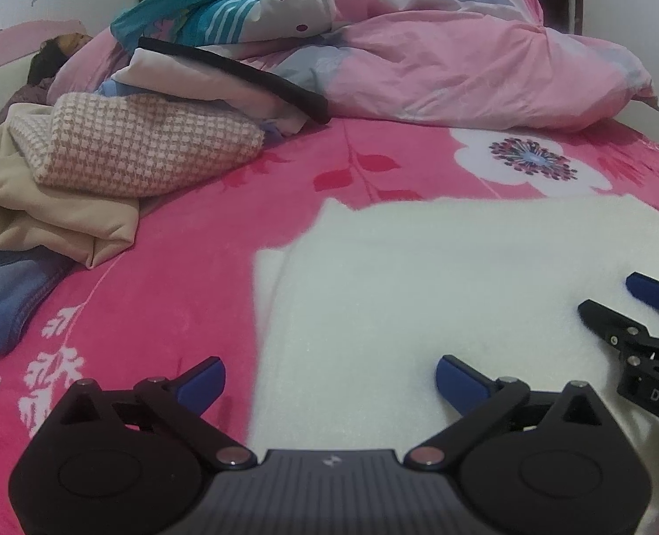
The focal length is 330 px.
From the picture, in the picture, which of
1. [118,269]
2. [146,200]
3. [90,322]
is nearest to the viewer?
[90,322]

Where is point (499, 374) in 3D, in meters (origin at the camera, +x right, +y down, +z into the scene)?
(0.080, 0.050, 0.132)

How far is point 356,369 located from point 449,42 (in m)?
0.58

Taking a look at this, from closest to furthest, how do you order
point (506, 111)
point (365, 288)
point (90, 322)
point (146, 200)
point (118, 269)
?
point (365, 288) < point (90, 322) < point (118, 269) < point (146, 200) < point (506, 111)

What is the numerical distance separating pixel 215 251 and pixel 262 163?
176 mm

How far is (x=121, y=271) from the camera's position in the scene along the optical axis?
10.31 inches

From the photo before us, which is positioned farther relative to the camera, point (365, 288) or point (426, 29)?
point (426, 29)

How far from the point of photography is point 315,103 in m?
0.44

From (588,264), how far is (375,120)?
392 millimetres

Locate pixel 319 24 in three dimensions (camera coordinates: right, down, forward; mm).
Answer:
(-19, -475, 503)

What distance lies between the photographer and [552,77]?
0.40 m

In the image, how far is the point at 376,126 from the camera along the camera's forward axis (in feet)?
1.49

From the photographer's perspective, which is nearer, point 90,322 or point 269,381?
point 269,381

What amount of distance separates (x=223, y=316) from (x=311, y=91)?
38.8 centimetres

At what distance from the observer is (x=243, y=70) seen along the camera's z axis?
0.35 meters

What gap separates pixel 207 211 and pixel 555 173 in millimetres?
434

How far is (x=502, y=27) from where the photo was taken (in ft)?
1.35

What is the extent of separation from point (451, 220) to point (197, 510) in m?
0.24

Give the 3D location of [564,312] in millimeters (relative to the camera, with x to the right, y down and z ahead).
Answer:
(137, 25, 152)

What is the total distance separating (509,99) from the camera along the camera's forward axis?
415mm

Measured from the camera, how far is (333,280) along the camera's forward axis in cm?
18.4

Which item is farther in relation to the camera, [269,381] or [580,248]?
[580,248]

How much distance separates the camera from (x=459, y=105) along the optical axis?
1.426ft
